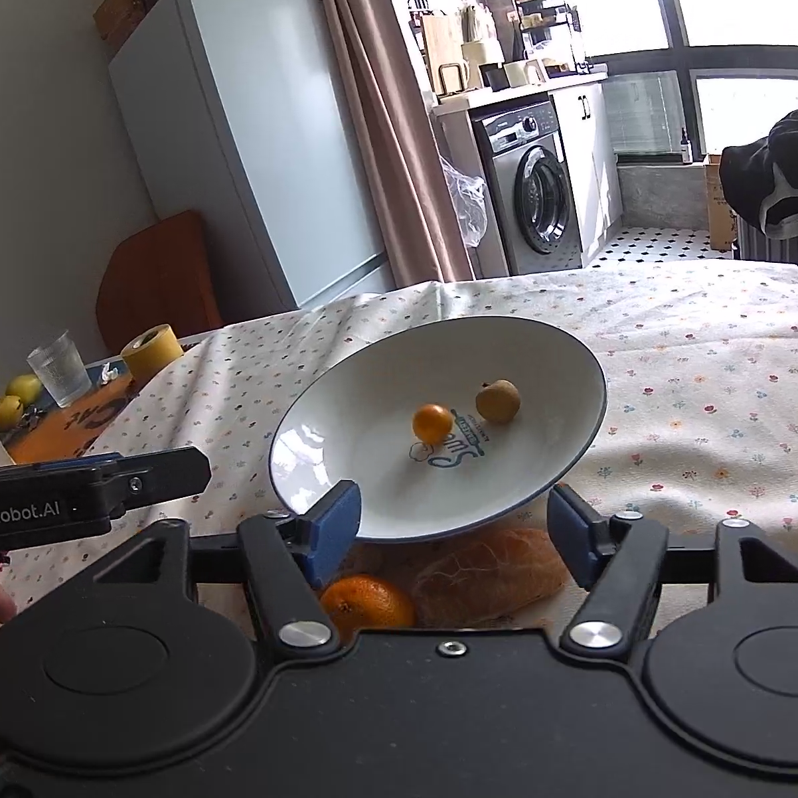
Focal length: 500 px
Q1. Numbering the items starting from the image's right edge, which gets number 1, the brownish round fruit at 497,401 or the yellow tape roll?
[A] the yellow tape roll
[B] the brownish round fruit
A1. B

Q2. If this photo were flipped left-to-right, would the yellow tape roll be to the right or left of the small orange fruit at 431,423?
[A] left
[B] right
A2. B

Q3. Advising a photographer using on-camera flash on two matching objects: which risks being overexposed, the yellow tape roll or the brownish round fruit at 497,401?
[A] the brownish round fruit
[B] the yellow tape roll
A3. A

